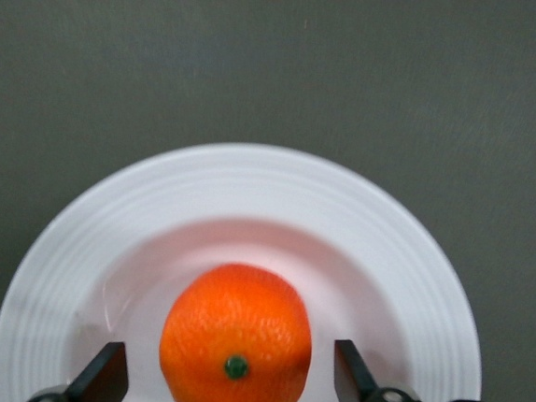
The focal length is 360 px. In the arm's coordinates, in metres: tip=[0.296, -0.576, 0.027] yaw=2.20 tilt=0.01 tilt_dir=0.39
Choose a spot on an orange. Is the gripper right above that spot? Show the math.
Orange: at (236, 346)
Spot straight below the gripper: (232, 365)
Offset right in the picture ~ 0.004 m
Offset up in the picture ~ 0.021 m
Picture right, in the arm's axes = (cos(yaw), sin(yaw)) = (cos(2.20), sin(2.20)) = (-0.589, 0.808)
Picture up, in the arm's axes = (-sin(yaw), cos(yaw)) = (-0.808, -0.589)
Move = offset right * picture right + offset up * picture up = 0.004 * (-0.589, 0.808) + 0.021 * (-0.808, -0.589) = (-0.019, -0.009) m
New position = tip + move = (0.296, -0.576) + (-0.019, -0.009) = (0.277, -0.585) m
Distance to move = sqrt((-0.019)**2 + (-0.009)**2) = 0.021 m
Lined up (within 0.02 m)? 0.021 >= 0.02, so no
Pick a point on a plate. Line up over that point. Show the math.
Plate: at (101, 278)
Spot straight below the gripper: (232, 365)
Offset right in the picture ~ -0.059 m
Offset up in the picture ~ 0.039 m
Picture right, in the arm's axes = (cos(yaw), sin(yaw)) = (cos(2.20), sin(2.20)) = (-0.589, 0.808)
Picture up, in the arm's axes = (-sin(yaw), cos(yaw)) = (-0.808, -0.589)
Move = offset right * picture right + offset up * picture up = -0.059 * (-0.589, 0.808) + 0.039 * (-0.808, -0.589) = (0.003, -0.071) m
New position = tip + move = (0.296, -0.576) + (0.003, -0.071) = (0.299, -0.647) m
Distance to move = sqrt(0.003**2 + (-0.071)**2) = 0.071 m
Lined up before moving (within 0.02 m)? 0.071 >= 0.02, so no
